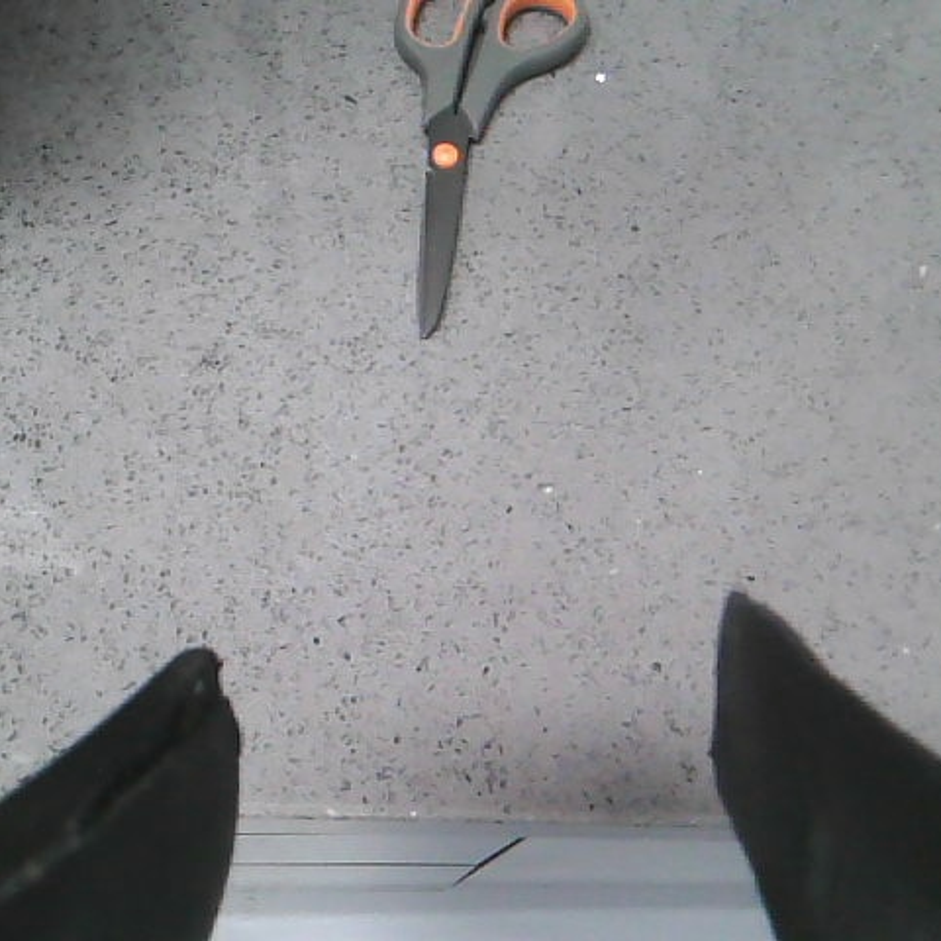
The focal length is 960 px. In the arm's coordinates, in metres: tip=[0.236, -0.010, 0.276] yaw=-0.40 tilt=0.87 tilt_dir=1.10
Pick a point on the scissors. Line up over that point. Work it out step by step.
Scissors: at (459, 140)
Spot straight below the gripper: (438, 869)
Offset right in the picture ~ 0.009 m
Offset up in the picture ~ 0.259 m
Picture right, in the arm's axes = (cos(yaw), sin(yaw)) = (cos(-0.40), sin(-0.40)) = (0.921, -0.389)
Picture up, in the arm's axes = (-sin(yaw), cos(yaw)) = (0.389, 0.921)
Move = offset right * picture right + offset up * picture up = 0.009 * (0.921, -0.389) + 0.259 * (0.389, 0.921) = (0.109, 0.235) m
Goal = tip + move = (0.236, -0.010) + (0.109, 0.235) = (0.345, 0.225) m
Distance to move = sqrt(0.109**2 + 0.235**2) = 0.259 m
Lined up to begin with (within 0.02 m)? 0.259 >= 0.02, so no
